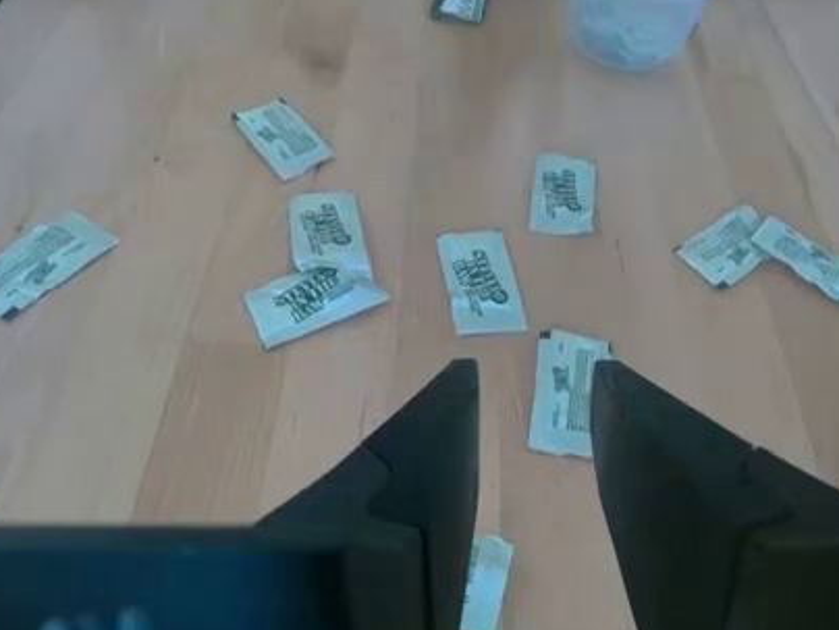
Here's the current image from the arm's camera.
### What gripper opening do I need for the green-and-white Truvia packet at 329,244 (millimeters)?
36 mm

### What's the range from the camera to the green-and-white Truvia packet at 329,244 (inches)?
13.3 in

